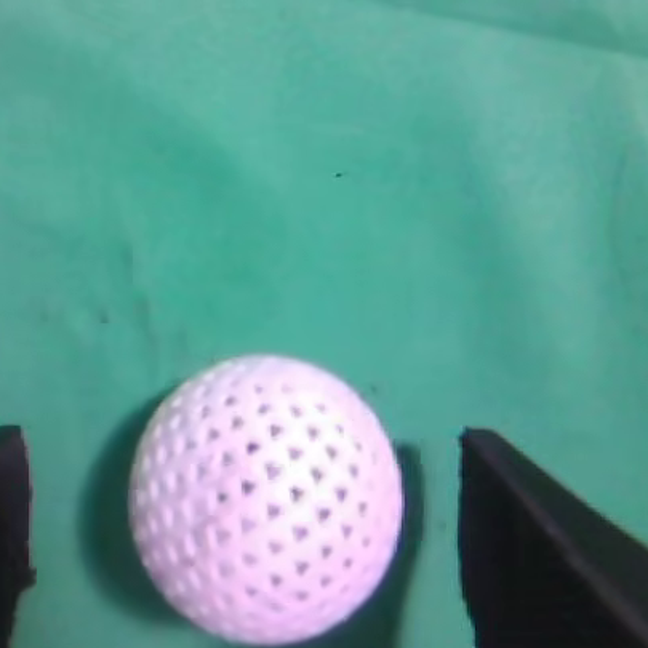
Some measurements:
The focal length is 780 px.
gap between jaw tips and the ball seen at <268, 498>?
1.8 cm
